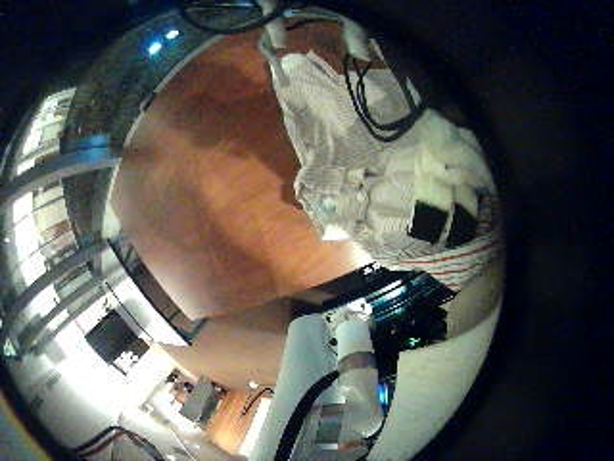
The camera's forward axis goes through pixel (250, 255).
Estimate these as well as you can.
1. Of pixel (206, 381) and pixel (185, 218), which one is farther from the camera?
Pixel (206, 381).
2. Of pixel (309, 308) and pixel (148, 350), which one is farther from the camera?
Pixel (148, 350).
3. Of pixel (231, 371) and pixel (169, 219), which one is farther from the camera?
Pixel (231, 371).
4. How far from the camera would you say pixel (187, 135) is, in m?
0.23 meters.
